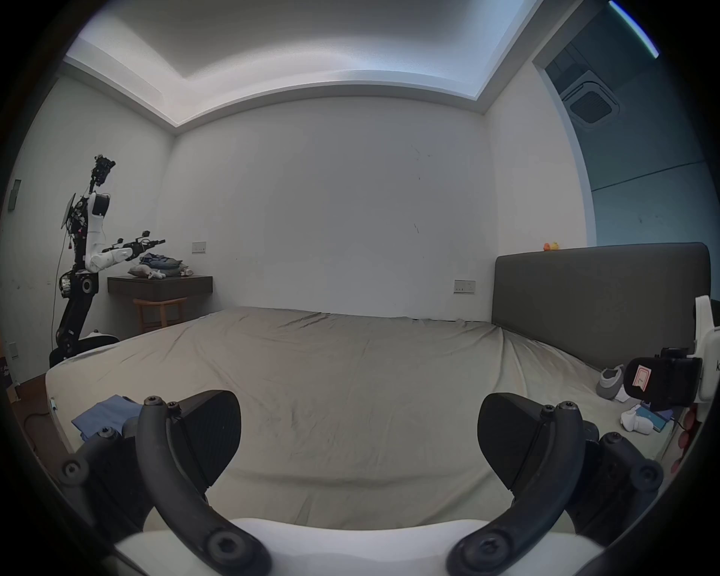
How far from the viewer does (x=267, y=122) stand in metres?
1.377

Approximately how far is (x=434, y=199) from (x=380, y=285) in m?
0.745

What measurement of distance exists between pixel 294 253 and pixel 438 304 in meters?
1.094

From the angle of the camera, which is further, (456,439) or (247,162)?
(247,162)

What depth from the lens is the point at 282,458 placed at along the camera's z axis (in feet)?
0.914

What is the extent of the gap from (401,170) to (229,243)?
143.7 cm

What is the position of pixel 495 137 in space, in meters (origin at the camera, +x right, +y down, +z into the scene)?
(1.113, -1.249, 1.237)

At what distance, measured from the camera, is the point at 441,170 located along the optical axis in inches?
54.55

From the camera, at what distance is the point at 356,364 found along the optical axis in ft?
2.341

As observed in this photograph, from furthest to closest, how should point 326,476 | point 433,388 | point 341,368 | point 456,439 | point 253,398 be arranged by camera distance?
point 341,368
point 433,388
point 253,398
point 456,439
point 326,476

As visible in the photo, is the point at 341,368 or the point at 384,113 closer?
the point at 341,368

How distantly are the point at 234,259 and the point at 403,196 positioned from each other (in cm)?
136.8

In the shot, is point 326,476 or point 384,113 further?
point 384,113

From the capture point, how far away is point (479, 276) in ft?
4.718

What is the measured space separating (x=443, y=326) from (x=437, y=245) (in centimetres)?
57.5

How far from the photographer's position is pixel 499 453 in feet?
0.178

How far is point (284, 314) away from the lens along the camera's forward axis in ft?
4.521

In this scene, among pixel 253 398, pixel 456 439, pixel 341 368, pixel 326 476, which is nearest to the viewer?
pixel 326 476

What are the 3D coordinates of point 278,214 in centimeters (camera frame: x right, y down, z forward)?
(-61.0, -55.5, 145.1)

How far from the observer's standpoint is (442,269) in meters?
1.448

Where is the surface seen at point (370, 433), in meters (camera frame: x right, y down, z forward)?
(0.020, 0.295, 0.371)

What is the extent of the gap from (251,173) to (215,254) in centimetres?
72.5

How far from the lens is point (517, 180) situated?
1.095 meters
